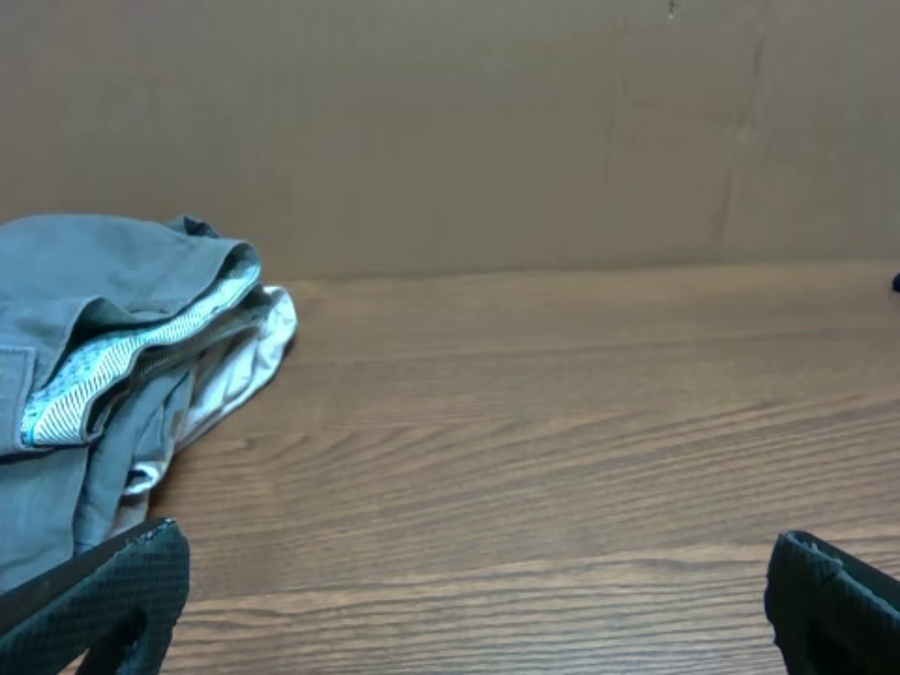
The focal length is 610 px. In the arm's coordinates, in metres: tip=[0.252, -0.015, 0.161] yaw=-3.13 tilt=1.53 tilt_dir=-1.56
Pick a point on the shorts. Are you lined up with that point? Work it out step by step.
Shorts: pixel (32, 392)
Spot straight below the gripper: below the image
Error right in the image ≈ -0.208 m
Error up in the image ≈ 0.170 m
Image right, in the arm's axes = (cos(yaw), sin(yaw)) = (cos(-3.13), sin(-3.13)) = (-1.000, -0.012)
Image up, in the arm's axes = (-sin(yaw), cos(yaw)) = (0.012, -1.000)
Move = error right · image right + error up · image up = -0.208 · (-1.000, -0.012) + 0.170 · (0.012, -1.000) = (0.210, -0.168) m
New position = tip + move = (0.252, -0.015) + (0.210, -0.168) = (0.462, -0.183) m
Distance to move = √(0.210² + (-0.168)²) = 0.269 m
Lined up (within 0.02 m)? 0.269 ≥ 0.02, so no
